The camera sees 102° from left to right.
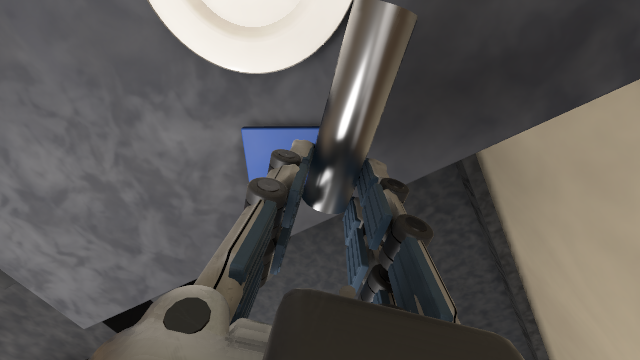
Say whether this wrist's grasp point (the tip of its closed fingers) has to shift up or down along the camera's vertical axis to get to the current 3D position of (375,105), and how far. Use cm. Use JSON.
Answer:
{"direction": "up", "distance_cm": 4.9}

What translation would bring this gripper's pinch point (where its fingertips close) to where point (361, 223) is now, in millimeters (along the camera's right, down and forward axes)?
(18, 13, -2)

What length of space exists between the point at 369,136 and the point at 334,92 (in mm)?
30

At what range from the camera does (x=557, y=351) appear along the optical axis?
3.901 ft

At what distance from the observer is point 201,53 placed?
0.656ft

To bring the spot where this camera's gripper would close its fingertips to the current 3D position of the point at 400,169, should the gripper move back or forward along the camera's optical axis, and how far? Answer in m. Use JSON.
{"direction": "forward", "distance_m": 0.095}

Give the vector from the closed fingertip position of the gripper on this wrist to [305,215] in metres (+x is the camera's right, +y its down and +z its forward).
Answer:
(-0.021, 0.026, 0.124)

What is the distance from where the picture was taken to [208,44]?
197 mm

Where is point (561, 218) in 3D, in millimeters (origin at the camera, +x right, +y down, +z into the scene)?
(553, 88, 595)

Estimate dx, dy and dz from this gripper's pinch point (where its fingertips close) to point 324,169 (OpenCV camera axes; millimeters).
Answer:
(-3, -17, -1)

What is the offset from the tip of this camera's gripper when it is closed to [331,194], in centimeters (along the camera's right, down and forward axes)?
(0.2, -0.3, 0.3)

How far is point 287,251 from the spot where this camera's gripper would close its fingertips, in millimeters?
1221

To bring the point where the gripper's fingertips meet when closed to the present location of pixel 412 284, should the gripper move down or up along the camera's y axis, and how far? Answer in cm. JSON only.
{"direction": "down", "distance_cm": 2.2}

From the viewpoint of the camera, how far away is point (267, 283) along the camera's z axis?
1.414m

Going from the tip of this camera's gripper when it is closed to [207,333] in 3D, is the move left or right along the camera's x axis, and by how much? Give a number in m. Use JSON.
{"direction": "left", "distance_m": 0.025}

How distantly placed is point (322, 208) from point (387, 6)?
4.18 inches

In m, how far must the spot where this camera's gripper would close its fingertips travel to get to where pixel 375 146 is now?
0.107

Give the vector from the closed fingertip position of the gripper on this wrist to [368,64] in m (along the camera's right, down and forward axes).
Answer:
(0.017, -0.065, -0.028)

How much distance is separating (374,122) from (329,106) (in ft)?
0.083

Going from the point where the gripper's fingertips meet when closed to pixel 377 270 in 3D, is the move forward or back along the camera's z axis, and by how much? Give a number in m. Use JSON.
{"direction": "back", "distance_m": 0.036}
